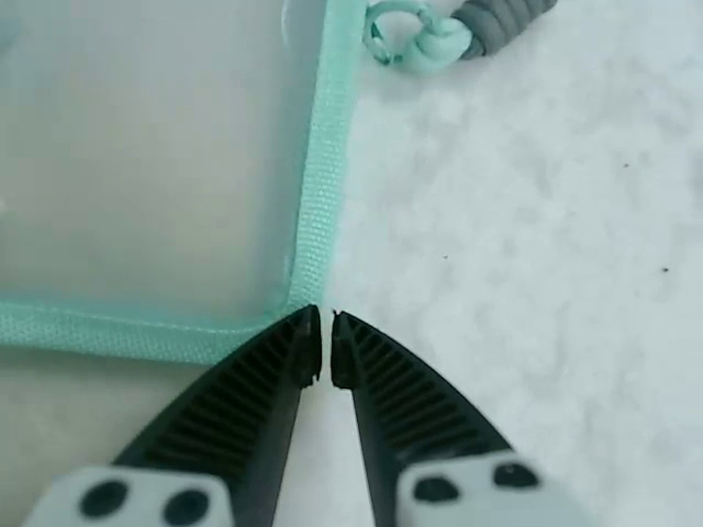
**How far apart are the spot at pixel x=660, y=184 and the spot at pixel x=44, y=477 in real space, point to point (cm)?**
19.0

**Say the depth of the spot at pixel x=344, y=327. Answer in cm.**
12.3

**If I drew a straight line from the spot at pixel x=344, y=327 to the spot at pixel x=298, y=253, how long would it be (cm)?**
2.7

**What's the depth to the spot at pixel x=660, y=184 (cm)?**
14.7

